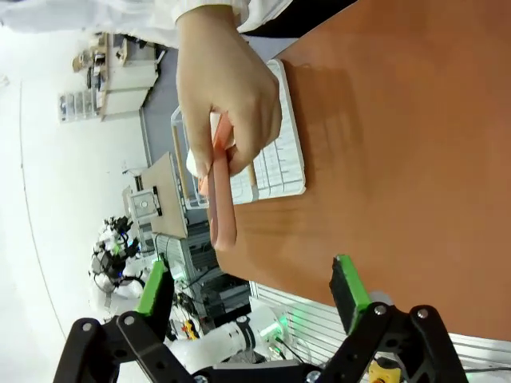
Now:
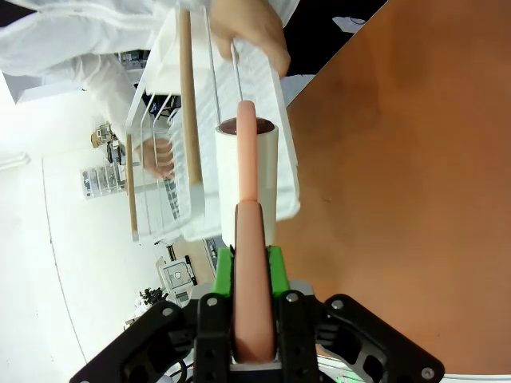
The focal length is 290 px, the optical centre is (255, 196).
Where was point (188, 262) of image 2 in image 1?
[155, 193]
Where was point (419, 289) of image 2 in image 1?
[358, 236]
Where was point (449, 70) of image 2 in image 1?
[413, 60]
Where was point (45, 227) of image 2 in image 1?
[18, 151]
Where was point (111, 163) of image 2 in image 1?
[89, 88]
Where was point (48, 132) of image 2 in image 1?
[30, 56]
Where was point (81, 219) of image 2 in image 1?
[54, 144]
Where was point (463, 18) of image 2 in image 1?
[436, 21]
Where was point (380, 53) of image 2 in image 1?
[358, 32]
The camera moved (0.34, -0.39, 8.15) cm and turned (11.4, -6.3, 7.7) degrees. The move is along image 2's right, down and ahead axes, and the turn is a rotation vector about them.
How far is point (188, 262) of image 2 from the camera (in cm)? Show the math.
Same point in image 1: (155, 193)
Lens distortion: small
With the camera's turn undone = (155, 193) rotated by (-11.4, 6.3, -7.7) degrees = (192, 262)
Shift in x = 192 - 188 = 4 px, too small to triangulate
Depth ≈ 231.1 cm
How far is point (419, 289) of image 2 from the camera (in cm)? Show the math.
Same point in image 1: (358, 236)
Lens distortion: too large to triangulate
Depth ≈ 40.1 cm
